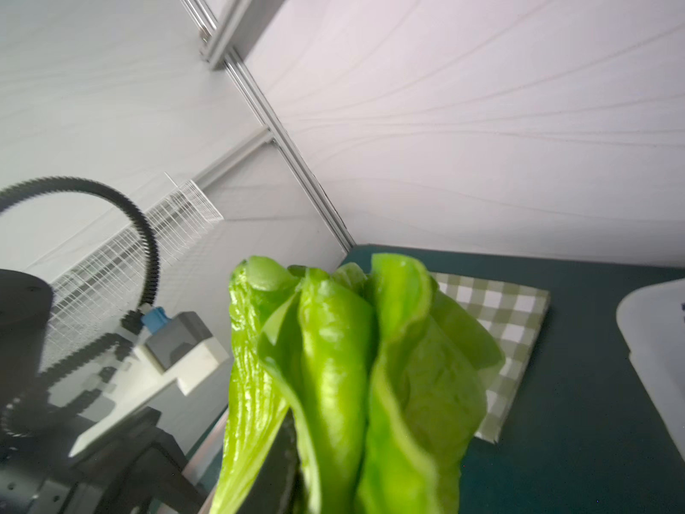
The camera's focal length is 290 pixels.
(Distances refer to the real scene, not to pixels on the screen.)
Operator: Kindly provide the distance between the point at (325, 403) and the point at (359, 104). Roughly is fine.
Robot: 54 cm
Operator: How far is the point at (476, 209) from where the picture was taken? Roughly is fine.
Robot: 53 cm
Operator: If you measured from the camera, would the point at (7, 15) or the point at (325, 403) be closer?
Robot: The point at (325, 403)
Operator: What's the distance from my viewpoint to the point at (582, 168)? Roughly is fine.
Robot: 39 cm
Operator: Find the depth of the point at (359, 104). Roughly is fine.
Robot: 52 cm
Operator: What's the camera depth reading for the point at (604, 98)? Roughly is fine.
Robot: 33 cm
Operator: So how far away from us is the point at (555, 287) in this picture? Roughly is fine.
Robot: 47 cm
